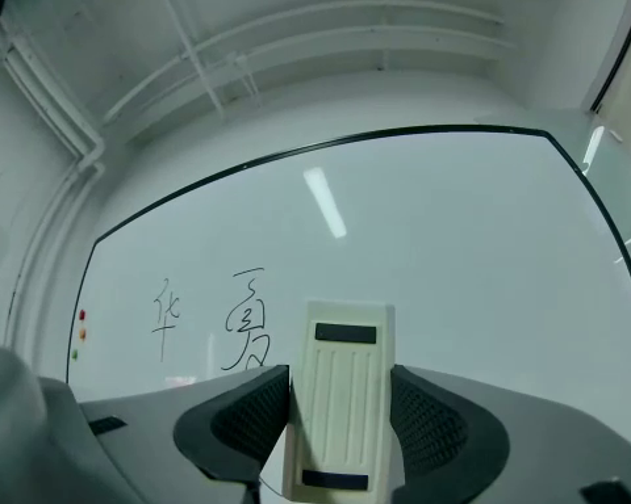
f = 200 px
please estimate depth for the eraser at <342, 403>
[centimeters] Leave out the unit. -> 7.8
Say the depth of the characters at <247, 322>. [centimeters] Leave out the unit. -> 17.9
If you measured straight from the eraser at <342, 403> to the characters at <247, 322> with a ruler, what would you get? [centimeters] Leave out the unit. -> 12.7
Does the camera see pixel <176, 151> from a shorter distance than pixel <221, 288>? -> No.
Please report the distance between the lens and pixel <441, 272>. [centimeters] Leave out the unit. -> 14.6
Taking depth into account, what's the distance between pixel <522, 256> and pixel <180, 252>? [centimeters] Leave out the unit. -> 40.3
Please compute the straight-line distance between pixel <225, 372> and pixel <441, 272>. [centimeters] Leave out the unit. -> 21.5
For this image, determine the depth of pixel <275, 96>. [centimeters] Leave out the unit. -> 131.3
